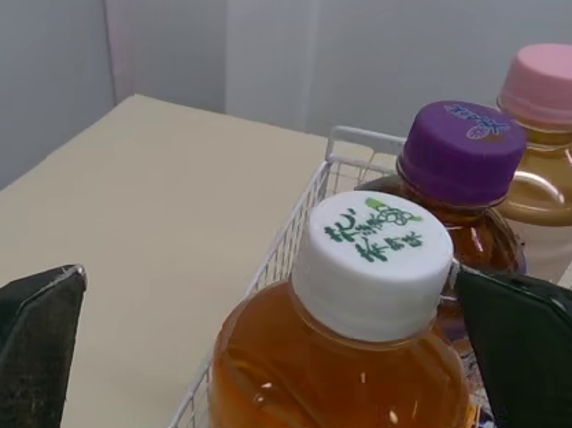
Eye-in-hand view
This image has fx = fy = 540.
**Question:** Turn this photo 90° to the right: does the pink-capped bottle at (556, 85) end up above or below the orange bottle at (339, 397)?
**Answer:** below

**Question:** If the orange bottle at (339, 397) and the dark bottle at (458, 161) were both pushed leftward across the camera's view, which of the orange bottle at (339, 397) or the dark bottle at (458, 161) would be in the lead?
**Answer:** the orange bottle

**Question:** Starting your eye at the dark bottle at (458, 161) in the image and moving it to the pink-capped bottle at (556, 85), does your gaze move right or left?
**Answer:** right

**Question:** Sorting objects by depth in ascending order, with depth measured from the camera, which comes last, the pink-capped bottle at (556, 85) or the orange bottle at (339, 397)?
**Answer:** the pink-capped bottle

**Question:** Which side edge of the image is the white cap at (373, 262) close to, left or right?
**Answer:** right

